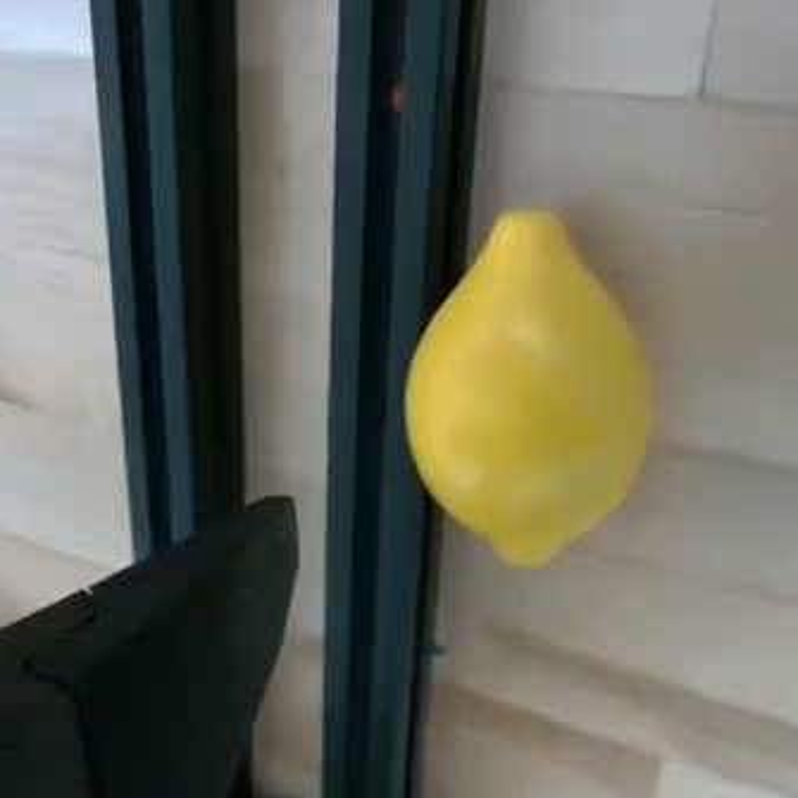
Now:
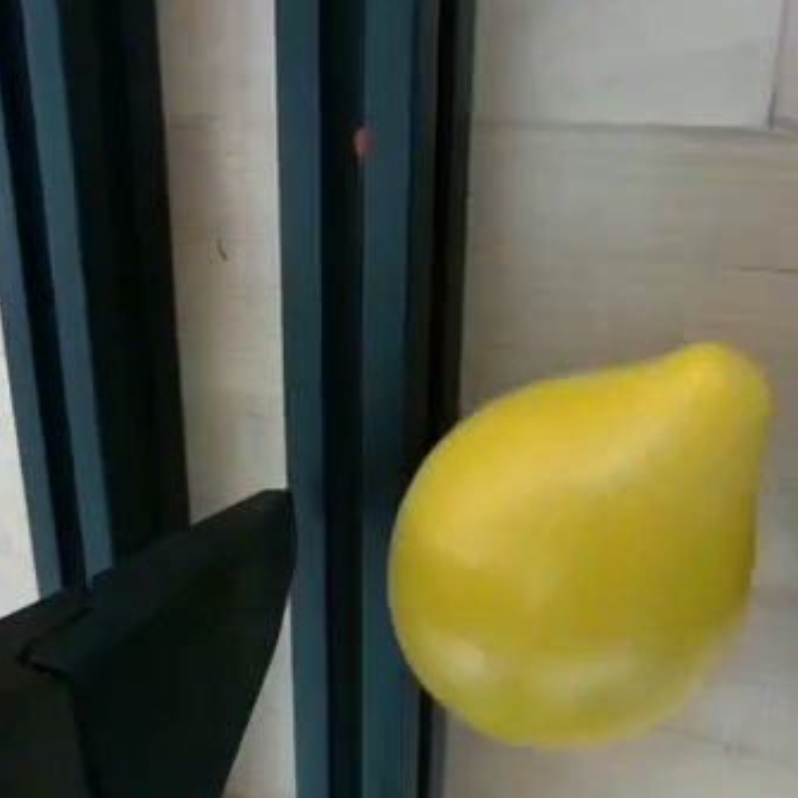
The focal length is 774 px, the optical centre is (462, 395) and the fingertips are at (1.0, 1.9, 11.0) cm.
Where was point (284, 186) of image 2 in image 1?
[339, 134]
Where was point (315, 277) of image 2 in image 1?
[358, 199]
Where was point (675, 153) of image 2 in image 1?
[631, 114]
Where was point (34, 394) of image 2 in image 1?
[132, 304]
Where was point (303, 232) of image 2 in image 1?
[350, 163]
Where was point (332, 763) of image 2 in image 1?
[352, 578]
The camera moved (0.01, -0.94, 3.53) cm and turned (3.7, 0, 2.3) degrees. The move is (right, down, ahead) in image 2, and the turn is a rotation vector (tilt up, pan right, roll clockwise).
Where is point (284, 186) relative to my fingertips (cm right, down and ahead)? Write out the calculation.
Match in image 1: (339, 134)
Lens distortion: small
Corrected for the turn = (339, 134) rotated by (-3.7, 0, -2.3) degrees = (332, 194)
Parallax in x = 332 − 284 = 48 px
Pixels from centre = 332 − 462 = -130 px
Depth = (focal length × move right − pixels from centre × move ahead) ÷ parallax = (774 × 0.01 − (-130) × 3.53) ÷ 48 = (7.74 − (-458.9)) ÷ 48 = 466.64 ÷ 48 = 9.7 cm
Right of the camera = (x − centre x) × depth ÷ focal length = (284 − 462) × 9.7 ÷ 774 = -2.2 cm
Down from the camera = (y − centre y) × depth ÷ focal length = (186 − 395) × 9.7 ÷ 774 = -2.6 cm
Offset = (right, down, depth) − fingertips = (-2.2, -2.6, 9.7) − (1.0, 1.9, 11.0) = (-3.2, -4.5, -1.3) cm
Would the fingertips close on that exact spot? no
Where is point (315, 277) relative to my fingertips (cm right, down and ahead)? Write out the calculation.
Match in image 1: (358, 199)
Lens distortion: small
Corrected for the turn = (358, 199) rotated by (-3.7, 0, -2.3) degrees = (353, 256)
Parallax in x = 353 − 315 = 38 px
Pixels from centre = 353 − 462 = -109 px
Depth = (focal length × move right − pixels from centre × move ahead) ÷ parallax = (774 × 0.01 − (-109) × 3.53) ÷ 38 = (7.74 − (-384.77)) ÷ 38 = 392.51 ÷ 38 = 10.3 cm
Right of the camera = (x − centre x) × depth ÷ focal length = (315 − 462) × 10.3 ÷ 774 = -2.0 cm
Down from the camera = (y − centre y) × depth ÷ focal length = (277 − 395) × 10.3 ÷ 774 = -1.6 cm
Offset = (right, down, depth) − fingertips = (-2.0, -1.6, 10.3) − (1.0, 1.9, 11.0) = (-3.0, -3.5, -0.7) cm
Would the fingertips close on that exact spot? no
